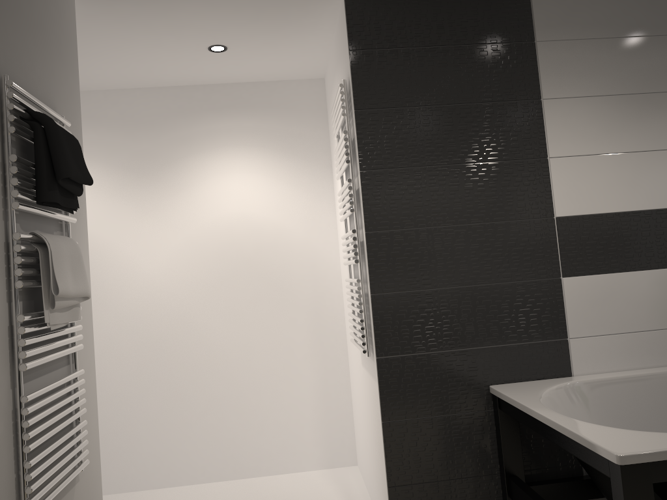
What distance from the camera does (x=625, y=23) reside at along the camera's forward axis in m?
2.78

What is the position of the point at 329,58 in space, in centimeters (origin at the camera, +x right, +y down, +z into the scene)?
(-3, -104, 348)

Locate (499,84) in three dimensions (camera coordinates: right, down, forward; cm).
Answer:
(78, -68, 270)

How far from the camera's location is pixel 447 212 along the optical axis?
8.64ft

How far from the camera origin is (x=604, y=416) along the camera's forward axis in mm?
2514

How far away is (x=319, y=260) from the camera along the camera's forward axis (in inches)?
148

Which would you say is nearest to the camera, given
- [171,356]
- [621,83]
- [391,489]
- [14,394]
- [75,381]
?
[14,394]

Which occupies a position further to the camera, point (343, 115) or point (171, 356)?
point (171, 356)

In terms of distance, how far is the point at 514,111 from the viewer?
2.70 m

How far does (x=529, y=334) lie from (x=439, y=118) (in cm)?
107

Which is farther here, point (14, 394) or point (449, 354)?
point (449, 354)

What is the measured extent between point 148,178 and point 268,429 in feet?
5.81

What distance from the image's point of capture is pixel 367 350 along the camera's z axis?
262 centimetres

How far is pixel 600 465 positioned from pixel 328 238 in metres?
2.31

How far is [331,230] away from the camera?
12.4 feet

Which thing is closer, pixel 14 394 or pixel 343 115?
pixel 14 394

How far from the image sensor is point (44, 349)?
69.4 inches

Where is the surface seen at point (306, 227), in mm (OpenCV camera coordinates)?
(-176, -23, 3767)

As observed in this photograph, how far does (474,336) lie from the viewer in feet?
8.54

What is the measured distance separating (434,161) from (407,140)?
155 millimetres

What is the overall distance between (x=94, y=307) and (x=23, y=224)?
1.97 metres

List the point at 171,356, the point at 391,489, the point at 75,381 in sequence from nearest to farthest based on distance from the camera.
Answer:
the point at 75,381
the point at 391,489
the point at 171,356

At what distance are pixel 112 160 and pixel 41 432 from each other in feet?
7.34
